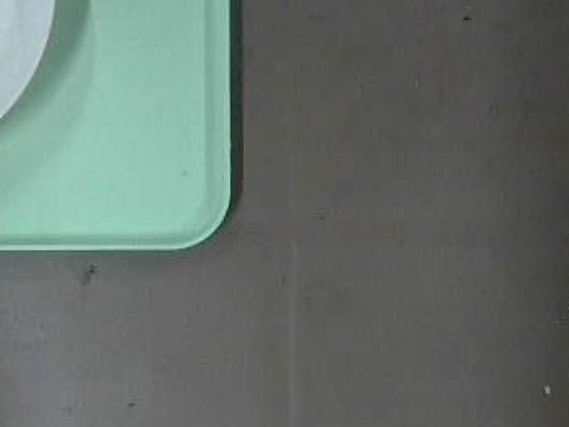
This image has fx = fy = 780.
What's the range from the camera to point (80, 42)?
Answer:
It's about 45.2 centimeters away.
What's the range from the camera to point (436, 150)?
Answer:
It's about 46.4 centimeters away.
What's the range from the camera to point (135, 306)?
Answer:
It's about 45.2 centimeters away.
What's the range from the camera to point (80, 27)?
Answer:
It's about 45.3 centimeters away.
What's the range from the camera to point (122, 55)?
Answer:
It's about 45.4 centimeters away.
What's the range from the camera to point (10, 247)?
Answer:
It's about 44.6 centimeters away.
